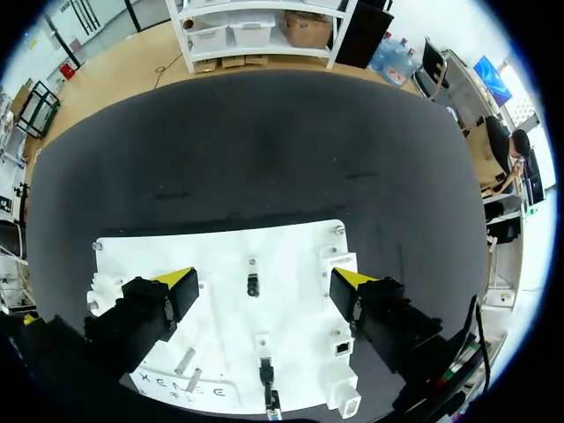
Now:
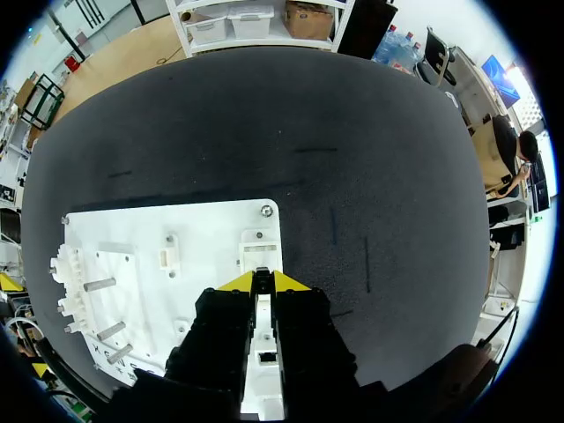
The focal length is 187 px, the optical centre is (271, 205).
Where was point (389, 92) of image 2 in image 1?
[407, 120]
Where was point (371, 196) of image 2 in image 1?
[402, 213]
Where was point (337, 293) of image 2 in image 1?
hidden
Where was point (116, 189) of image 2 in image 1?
[172, 212]
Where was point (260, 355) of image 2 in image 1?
[337, 347]
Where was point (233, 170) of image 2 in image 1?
[305, 196]
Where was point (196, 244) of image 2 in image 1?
[279, 264]
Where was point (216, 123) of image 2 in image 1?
[281, 150]
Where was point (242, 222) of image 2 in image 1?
[319, 240]
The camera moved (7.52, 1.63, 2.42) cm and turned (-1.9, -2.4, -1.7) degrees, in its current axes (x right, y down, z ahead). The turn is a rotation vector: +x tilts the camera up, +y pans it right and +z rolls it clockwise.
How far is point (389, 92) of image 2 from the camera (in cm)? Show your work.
In image 1: (407, 120)
Lens distortion: too large to triangulate
Depth by eye ≈ 18.7 cm
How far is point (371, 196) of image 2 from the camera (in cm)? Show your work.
In image 1: (402, 213)
Lens distortion: too large to triangulate
Depth by eye ≈ 16.0 cm
